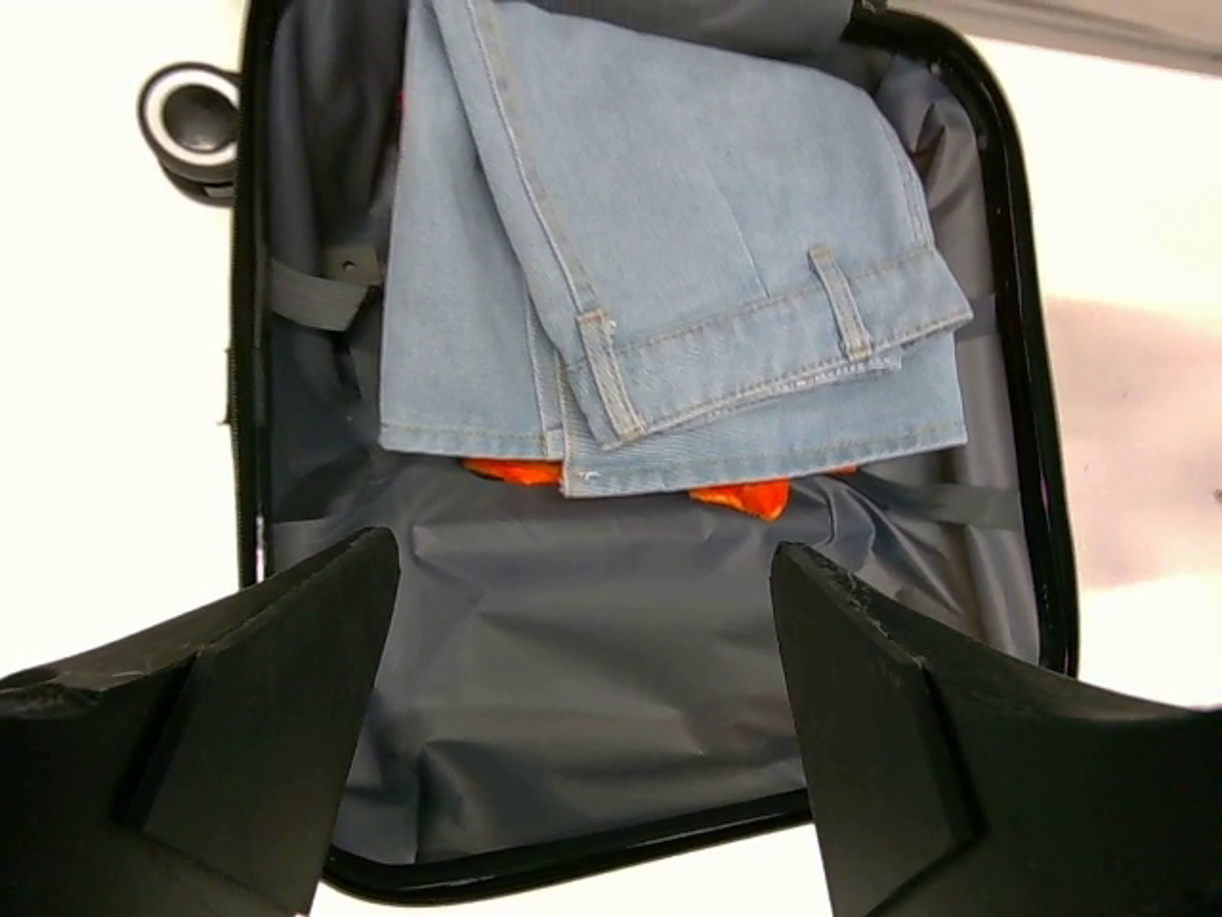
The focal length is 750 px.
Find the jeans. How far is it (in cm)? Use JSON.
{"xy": [669, 251], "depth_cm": 34.9}
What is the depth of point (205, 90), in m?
0.357
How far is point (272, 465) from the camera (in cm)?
29.2
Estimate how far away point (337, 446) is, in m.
0.370
